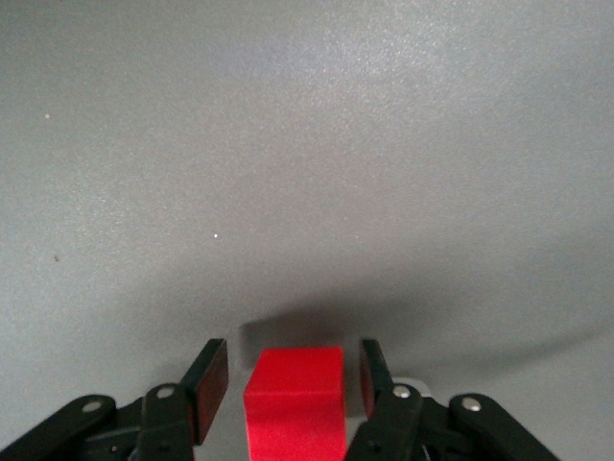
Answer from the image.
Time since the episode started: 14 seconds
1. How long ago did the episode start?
The episode started 14 seconds ago.
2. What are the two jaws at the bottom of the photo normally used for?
Gripping and holding objects
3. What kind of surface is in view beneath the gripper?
It is a plain, smooth grey surface with a few tiny specks.
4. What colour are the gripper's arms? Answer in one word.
Black
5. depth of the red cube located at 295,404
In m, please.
Roughly 0.120 meters from the viewpoint.
